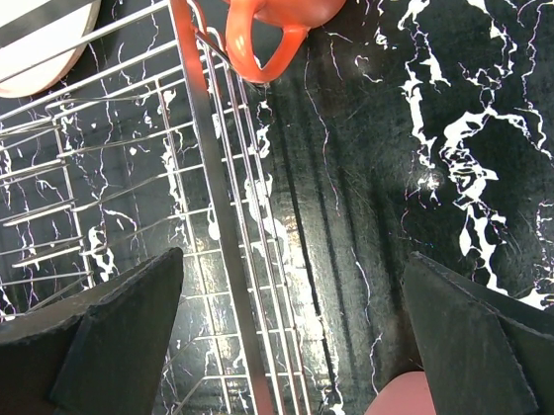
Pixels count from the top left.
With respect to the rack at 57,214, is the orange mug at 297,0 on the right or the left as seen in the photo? right
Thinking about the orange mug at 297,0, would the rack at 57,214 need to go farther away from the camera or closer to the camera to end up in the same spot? closer
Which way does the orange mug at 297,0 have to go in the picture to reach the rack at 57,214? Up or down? down
